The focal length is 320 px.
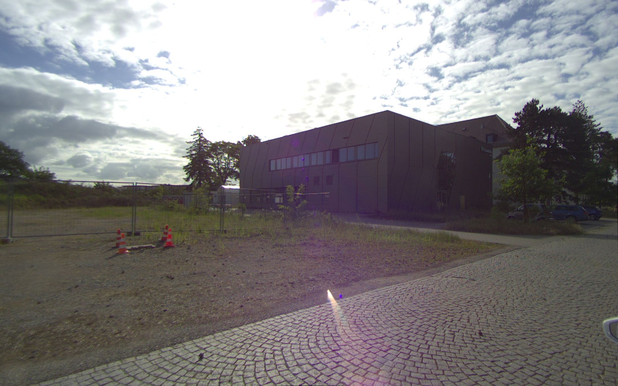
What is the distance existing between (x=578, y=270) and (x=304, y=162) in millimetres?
34982

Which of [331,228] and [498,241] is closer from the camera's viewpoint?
[498,241]

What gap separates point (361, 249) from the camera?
978 cm

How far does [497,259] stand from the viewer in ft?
26.5

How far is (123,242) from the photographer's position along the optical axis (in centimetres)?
921

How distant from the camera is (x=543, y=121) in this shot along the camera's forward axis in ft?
163

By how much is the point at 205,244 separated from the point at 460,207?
2518 cm

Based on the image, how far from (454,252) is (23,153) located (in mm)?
90020

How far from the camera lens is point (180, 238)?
1021cm

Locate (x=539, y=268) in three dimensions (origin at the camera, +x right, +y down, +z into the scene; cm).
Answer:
(511, 157, 712)

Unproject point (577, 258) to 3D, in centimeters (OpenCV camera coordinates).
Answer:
(713, 162, 849)

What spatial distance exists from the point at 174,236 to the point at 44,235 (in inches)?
192

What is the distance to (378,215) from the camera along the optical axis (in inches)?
1031

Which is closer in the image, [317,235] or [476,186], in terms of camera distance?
[317,235]

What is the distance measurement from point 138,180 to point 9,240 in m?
4.15

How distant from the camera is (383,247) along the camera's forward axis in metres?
9.91

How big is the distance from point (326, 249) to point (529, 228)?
42.4ft

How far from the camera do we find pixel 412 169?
34516 millimetres

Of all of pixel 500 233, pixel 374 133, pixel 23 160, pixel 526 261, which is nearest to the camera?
pixel 526 261

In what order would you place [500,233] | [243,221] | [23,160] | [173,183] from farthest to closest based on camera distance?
[23,160], [243,221], [500,233], [173,183]

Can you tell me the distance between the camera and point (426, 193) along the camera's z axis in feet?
120

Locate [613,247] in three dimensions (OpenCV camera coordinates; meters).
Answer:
(10.02, 1.65, 10.50)
